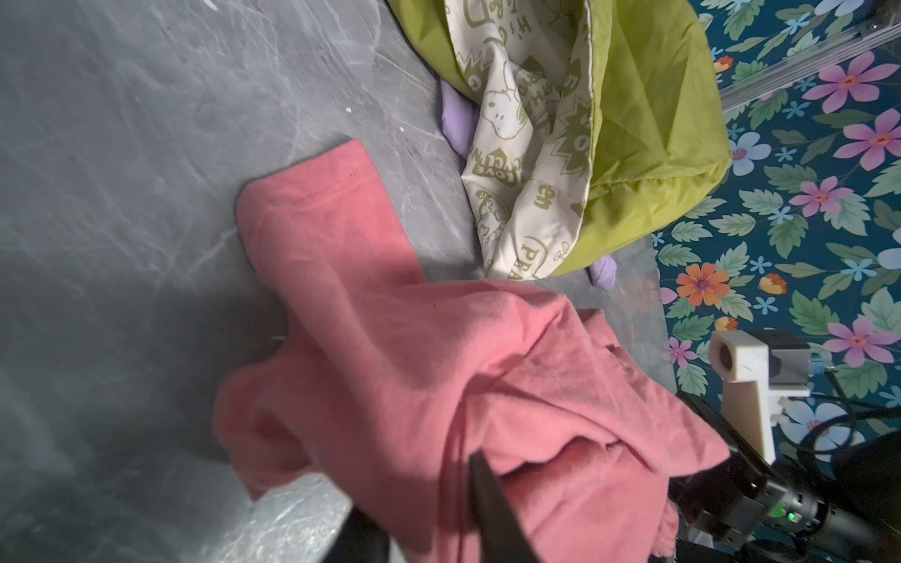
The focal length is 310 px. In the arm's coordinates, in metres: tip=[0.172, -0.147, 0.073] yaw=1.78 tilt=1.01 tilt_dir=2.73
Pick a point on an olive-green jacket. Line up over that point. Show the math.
Olive-green jacket: at (648, 121)
Spot straight below the gripper: (327, 441)
Gap right in the image ≈ 0.163 m
Gap up in the image ≈ 0.186 m
Image right, in the arm's axes = (cos(yaw), sin(yaw)) = (cos(1.78), sin(1.78)) = (-0.208, 0.978)
Image up, in the arm's axes = (-sin(yaw), cos(yaw)) = (-0.978, -0.208)
Move = gap right × image right + gap up × image up = 0.163 × (-0.208, 0.978) + 0.186 × (-0.978, -0.208) = (-0.216, 0.121) m
Target = tip + move = (0.172, -0.147) + (-0.216, 0.121) = (-0.044, -0.026) m
Distance to move = √((-0.216)² + 0.121²) = 0.248 m
Lined up already (within 0.02 m)? 0.248 ≥ 0.02, so no
